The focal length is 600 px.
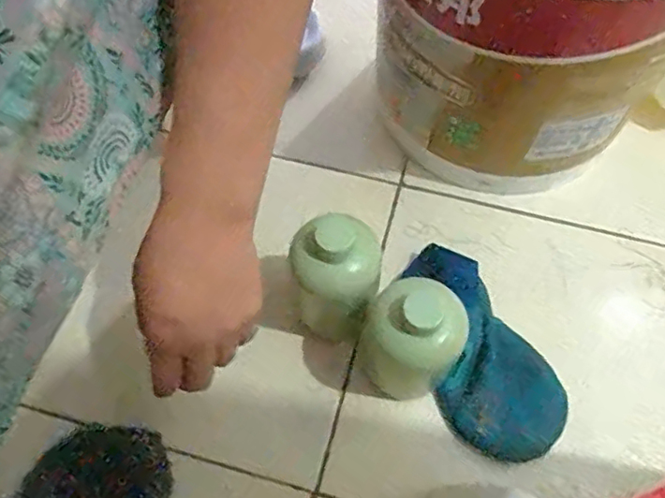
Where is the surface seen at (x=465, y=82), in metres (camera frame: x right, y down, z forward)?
(0.102, -0.128, 0.458)

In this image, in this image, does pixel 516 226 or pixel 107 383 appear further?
pixel 516 226

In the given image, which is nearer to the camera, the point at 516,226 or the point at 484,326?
the point at 484,326

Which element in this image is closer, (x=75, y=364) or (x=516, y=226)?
(x=75, y=364)

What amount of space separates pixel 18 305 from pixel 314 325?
0.288m

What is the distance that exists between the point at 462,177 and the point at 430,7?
0.666ft

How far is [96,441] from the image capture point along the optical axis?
0.477 metres

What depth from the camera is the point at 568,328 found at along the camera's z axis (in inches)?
21.42

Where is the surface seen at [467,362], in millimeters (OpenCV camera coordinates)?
(115, 97, 508)

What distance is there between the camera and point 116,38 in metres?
0.308

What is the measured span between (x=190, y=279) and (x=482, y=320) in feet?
0.896

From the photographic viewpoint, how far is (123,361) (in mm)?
511

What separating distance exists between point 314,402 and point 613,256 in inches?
12.26

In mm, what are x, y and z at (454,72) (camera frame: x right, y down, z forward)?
(94, -136, 459)

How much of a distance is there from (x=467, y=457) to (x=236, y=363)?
0.211 metres

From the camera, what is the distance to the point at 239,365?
0.528 metres

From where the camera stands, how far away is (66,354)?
0.498 metres

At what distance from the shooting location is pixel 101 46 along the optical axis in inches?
11.77

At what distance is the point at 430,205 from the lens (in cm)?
59.5

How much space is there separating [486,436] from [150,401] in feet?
0.927

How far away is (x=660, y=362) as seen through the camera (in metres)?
0.522
